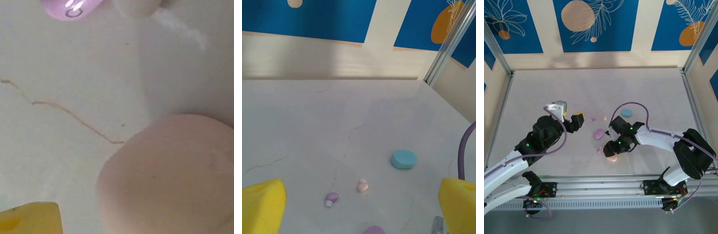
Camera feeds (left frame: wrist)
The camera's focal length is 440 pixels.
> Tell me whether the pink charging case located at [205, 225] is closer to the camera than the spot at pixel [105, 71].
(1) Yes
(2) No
(1) Yes
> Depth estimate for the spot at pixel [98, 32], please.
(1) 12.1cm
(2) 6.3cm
(1) 12.1cm
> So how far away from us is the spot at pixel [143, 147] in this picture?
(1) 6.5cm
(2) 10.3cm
(2) 10.3cm
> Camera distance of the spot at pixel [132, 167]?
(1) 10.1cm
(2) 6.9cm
(1) 10.1cm
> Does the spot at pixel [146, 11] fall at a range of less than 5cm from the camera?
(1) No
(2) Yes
(1) No
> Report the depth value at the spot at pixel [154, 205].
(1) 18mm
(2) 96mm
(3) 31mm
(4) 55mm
(2) 96mm
